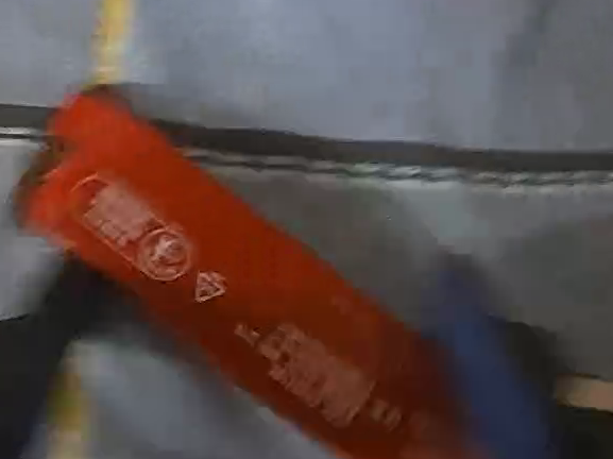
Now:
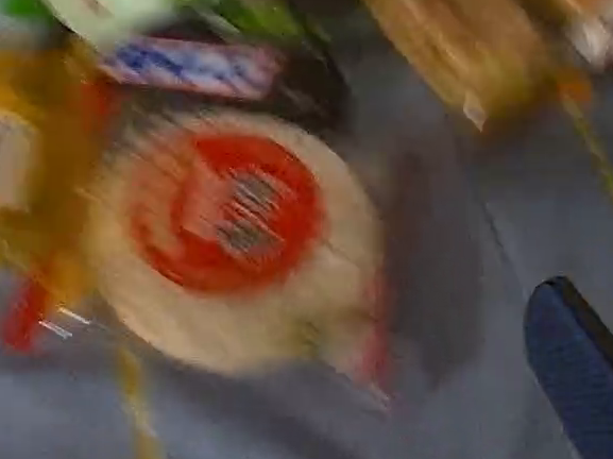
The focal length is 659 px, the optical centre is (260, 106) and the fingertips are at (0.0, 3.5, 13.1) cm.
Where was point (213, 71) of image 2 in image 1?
out of view
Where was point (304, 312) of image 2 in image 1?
out of view
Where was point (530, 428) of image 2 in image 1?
[523, 48]
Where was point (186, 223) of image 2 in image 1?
out of view
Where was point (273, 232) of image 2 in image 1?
out of view
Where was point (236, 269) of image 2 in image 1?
out of view
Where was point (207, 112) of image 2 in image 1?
out of view
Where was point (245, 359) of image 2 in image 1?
out of view
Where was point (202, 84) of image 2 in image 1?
out of view
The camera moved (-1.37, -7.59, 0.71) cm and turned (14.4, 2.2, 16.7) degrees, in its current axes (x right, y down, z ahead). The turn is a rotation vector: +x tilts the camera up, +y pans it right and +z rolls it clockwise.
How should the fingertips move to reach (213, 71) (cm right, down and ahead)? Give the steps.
Same point in image 1: out of view, so can't triangulate
Estimated depth ≈ 19.0 cm
Right of the camera = (x - centre x) · depth / focal length = (213 - 260) · 19.0 / 659 = -1.4 cm
Down from the camera = (y - centre y) · depth / focal length = (71 - 106) · 19.0 / 659 = -1.0 cm
Offset = (right, down, depth) - fingertips = (-1.4, -1.0, 19.0) - (0.0, 3.5, 13.1) = (-1.4, -4.5, 5.9) cm
Would the fingertips close on that exact spot? no
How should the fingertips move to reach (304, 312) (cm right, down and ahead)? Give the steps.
Same point in image 1: out of view, so can't triangulate
Estimated depth ≈ 15.0 cm
Right of the camera ≈ 1.0 cm
Down from the camera ≈ 4.9 cm
Offset = (right, down, depth) - fingertips = (1.0, 4.9, 15.0) - (0.0, 3.5, 13.1) = (1.0, 1.4, 1.9) cm
Would the fingertips close on that exact spot? no
